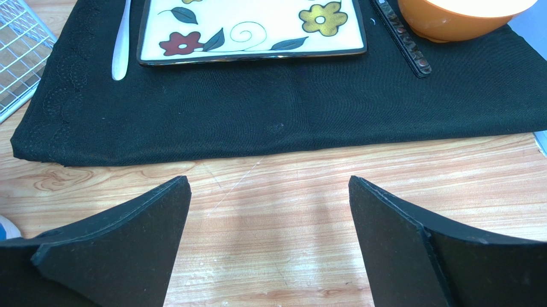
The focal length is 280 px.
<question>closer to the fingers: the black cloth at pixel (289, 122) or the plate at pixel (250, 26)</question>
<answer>The black cloth.</answer>
